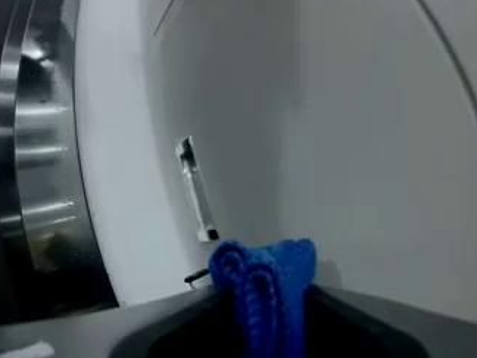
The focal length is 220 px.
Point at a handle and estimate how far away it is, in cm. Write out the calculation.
Position in the image: (205, 230)
Edge pixels: (181, 142), (209, 240)
Size in pixels = √((209 − 181)² + (240 − 142)²) = 102 px
Actual size ≈ 10.7 cm
Depth = focal length × actual size / size in pixels = 220 × 10.7 / 102 = 23.1 cm
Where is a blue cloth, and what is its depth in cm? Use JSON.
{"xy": [268, 280], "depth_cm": 9.1}
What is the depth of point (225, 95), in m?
0.17
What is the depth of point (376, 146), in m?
0.10
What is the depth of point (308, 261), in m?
0.10
